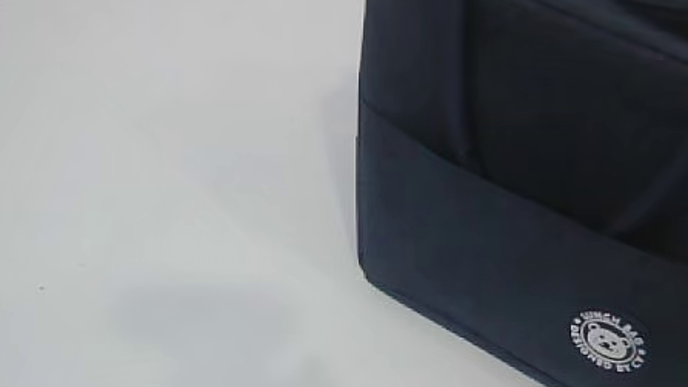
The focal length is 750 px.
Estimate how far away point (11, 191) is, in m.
0.503
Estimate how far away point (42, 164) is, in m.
0.517
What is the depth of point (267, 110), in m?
0.539
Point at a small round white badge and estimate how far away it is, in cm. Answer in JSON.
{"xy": [610, 344], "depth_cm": 32.8}
